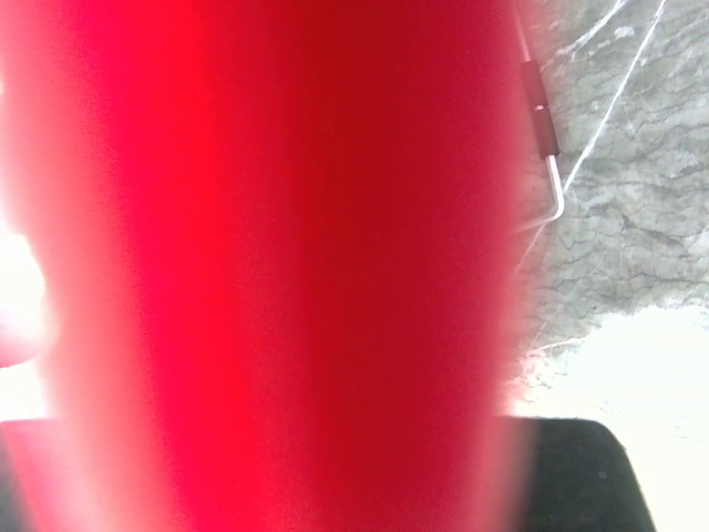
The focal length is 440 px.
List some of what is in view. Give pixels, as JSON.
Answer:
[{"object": "thin metal stand wire", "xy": [556, 182]}]

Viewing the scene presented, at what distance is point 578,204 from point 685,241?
0.167 ft

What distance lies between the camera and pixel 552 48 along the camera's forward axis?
227 mm

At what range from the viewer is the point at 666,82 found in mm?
190

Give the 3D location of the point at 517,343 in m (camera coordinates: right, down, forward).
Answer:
(0.094, 0.048, 0.265)

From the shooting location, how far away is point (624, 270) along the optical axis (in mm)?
213

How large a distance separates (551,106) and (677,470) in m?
0.190

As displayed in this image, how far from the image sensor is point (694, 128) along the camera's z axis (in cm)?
18.5

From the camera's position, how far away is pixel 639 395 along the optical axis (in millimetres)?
213

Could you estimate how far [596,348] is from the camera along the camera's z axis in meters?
0.228

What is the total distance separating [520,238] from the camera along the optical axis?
0.835 ft

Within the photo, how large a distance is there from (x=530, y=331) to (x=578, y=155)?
0.336 feet

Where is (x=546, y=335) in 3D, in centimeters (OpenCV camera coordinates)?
(10.5, 4.1, 24.9)

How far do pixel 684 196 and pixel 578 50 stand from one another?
0.291 ft

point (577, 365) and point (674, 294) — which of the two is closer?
point (674, 294)

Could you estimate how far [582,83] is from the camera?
217 millimetres

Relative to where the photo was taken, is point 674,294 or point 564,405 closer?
point 674,294

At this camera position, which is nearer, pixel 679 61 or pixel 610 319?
pixel 679 61
